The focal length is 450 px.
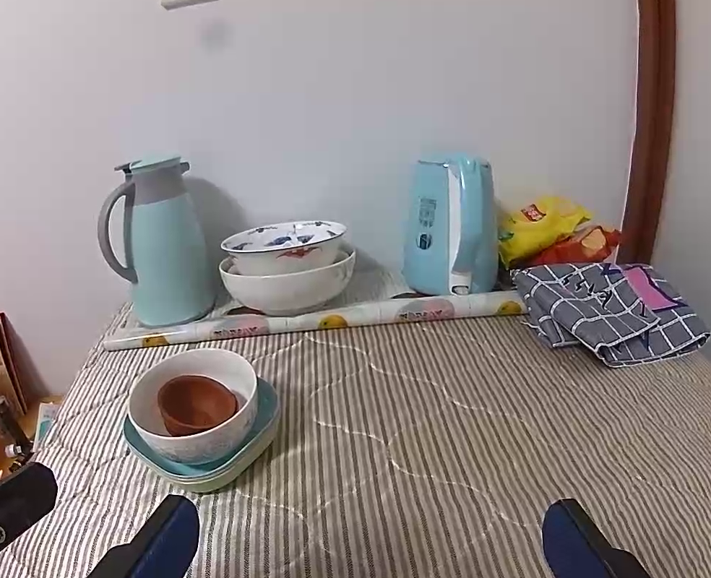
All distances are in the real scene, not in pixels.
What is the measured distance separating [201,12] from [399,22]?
0.302 meters

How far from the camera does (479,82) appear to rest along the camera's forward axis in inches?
26.44

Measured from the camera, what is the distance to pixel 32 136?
1.927ft

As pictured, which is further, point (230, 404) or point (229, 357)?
point (229, 357)

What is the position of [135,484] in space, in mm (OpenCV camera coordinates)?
(-214, 176, 357)

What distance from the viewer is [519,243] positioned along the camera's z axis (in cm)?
68.1

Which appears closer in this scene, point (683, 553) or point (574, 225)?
point (683, 553)

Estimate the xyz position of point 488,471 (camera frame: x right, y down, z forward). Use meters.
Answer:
(0.120, 0.161, 0.363)

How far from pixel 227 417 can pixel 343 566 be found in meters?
0.163

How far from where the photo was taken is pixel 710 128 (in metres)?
0.557

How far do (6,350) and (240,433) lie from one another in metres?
0.688

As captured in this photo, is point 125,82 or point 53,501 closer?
point 53,501

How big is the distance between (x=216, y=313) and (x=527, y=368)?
0.450m

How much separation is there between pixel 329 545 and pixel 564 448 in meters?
0.247

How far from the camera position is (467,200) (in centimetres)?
54.9

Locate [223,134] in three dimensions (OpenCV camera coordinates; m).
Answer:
(-0.206, -0.252, 0.656)

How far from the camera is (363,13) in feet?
1.983

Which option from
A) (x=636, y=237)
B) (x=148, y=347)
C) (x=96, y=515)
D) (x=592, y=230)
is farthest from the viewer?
(x=636, y=237)

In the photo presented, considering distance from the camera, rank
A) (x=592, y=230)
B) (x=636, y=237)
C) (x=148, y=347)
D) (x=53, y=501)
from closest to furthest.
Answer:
(x=53, y=501), (x=148, y=347), (x=592, y=230), (x=636, y=237)

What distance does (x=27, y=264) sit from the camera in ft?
2.192

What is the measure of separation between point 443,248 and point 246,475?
1.320 ft

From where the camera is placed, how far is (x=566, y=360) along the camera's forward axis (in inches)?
20.28

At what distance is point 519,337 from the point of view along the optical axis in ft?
1.847
